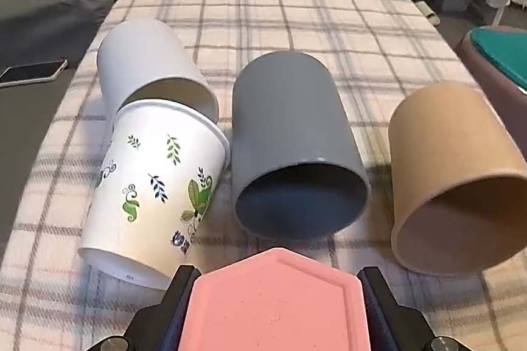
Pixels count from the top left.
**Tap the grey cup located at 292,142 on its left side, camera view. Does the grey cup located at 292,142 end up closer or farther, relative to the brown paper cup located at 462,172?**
closer

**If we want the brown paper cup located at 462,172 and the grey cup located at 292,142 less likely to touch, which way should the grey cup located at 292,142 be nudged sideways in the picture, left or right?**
left

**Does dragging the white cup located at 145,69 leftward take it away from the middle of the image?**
yes

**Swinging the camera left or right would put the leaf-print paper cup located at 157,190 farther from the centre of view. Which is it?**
right

